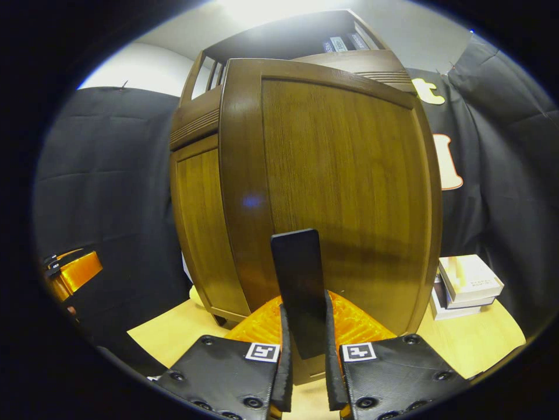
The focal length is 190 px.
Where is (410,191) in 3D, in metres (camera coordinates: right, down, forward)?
(0.085, -0.015, 0.100)

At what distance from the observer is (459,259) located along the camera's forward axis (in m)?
0.141

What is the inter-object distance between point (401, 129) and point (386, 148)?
24 millimetres

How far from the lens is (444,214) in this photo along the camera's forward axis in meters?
0.224

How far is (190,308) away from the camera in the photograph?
0.656 ft

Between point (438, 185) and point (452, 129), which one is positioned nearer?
point (438, 185)

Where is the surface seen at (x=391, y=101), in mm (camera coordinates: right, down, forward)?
(74, -89, 93)

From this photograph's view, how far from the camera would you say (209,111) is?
11.8 centimetres

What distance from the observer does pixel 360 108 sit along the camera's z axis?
94 millimetres

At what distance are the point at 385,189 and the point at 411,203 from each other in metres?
0.025

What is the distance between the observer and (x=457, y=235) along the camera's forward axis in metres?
0.216

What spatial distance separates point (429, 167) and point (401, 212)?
4.6 cm

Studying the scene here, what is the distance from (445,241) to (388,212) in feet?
0.860

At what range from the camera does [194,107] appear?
12.3cm

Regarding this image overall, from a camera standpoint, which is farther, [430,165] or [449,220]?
[449,220]

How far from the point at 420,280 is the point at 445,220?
217mm

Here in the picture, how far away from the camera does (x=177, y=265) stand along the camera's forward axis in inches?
14.34

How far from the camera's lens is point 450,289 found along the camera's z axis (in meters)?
0.103

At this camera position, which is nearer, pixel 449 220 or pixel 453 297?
pixel 453 297

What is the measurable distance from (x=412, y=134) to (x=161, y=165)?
0.450m

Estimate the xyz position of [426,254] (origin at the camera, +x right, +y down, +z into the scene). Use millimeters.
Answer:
(107, 38, 102)
